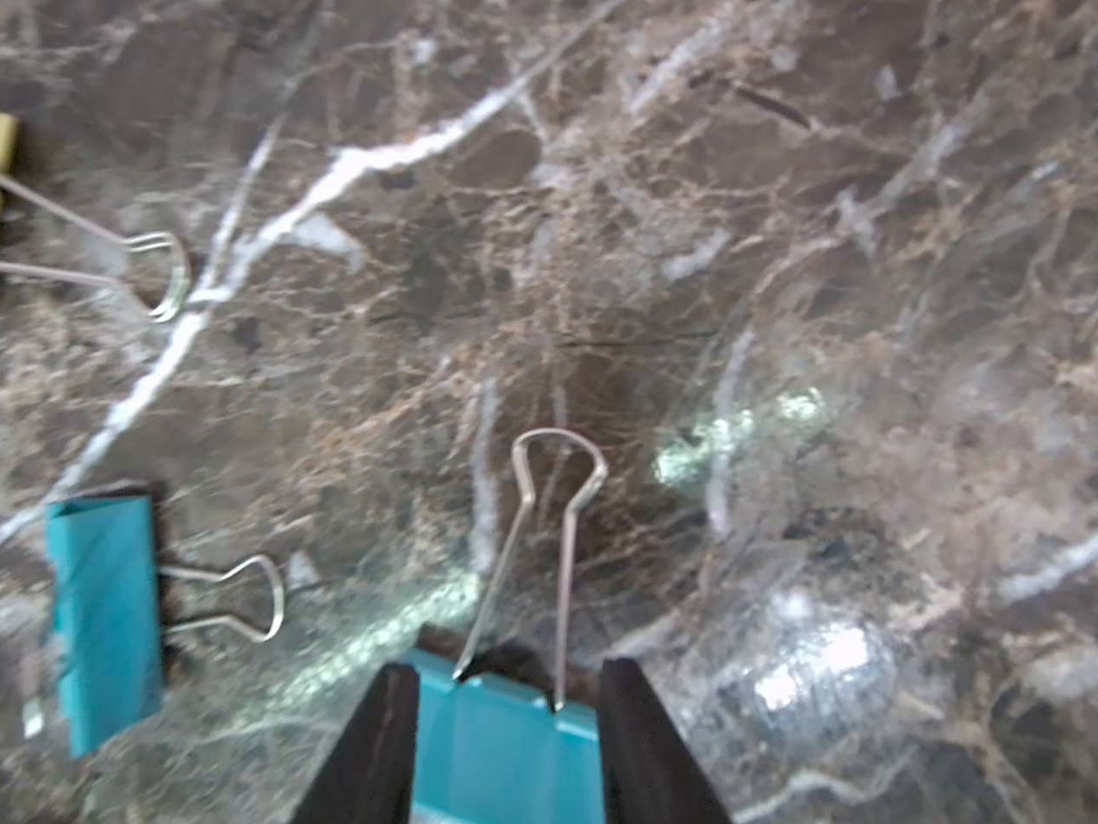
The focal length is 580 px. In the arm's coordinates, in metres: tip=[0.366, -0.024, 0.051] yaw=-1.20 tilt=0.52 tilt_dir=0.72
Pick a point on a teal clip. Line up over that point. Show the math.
Teal clip: at (505, 754)
Spot straight below the gripper: (534, 606)
Error right in the picture: about -0.004 m
Error up in the picture: about -0.025 m
Picture right, in the arm's axes = (cos(yaw), sin(yaw)) = (cos(-1.20), sin(-1.20)) = (0.362, -0.932)
Picture up, in the arm's axes = (-sin(yaw), cos(yaw)) = (0.932, 0.362)
Move = error right * picture right + error up * picture up = -0.004 * (0.362, -0.932) + (-0.025) * (0.932, 0.362) = (-0.025, -0.005) m
Goal = tip + move = (0.366, -0.024) + (-0.025, -0.005) = (0.341, -0.029) m
Length of the move = sqrt((-0.025)^2 + (-0.005)^2) = 0.025 m
Lined up already (within 0.02 m)? 0.025 >= 0.02, so no
